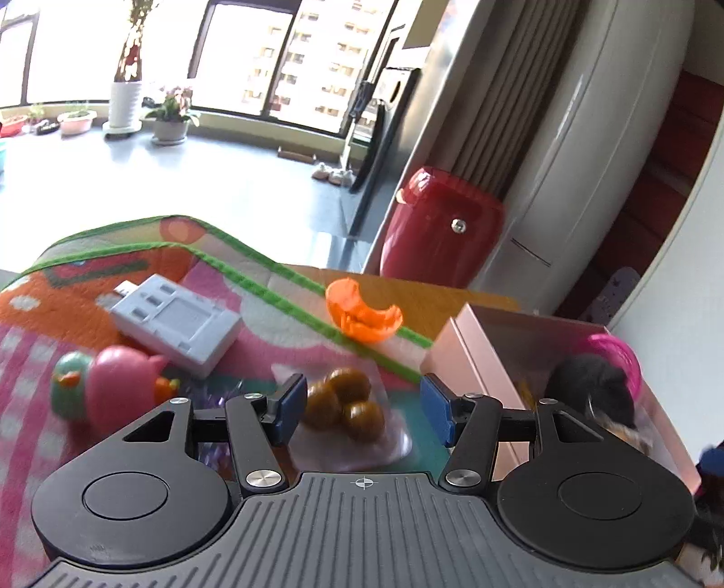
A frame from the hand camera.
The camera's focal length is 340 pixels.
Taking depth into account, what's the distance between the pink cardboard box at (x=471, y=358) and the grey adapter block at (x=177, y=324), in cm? Around 18.0 cm.
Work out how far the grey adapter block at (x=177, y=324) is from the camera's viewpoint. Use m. Looks like 0.184 m.
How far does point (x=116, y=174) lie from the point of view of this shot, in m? Depth: 1.442 m.
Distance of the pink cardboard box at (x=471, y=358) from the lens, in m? 0.198 m, roughly.
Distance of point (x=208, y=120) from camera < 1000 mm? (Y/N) N
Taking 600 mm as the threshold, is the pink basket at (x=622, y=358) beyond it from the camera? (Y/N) N
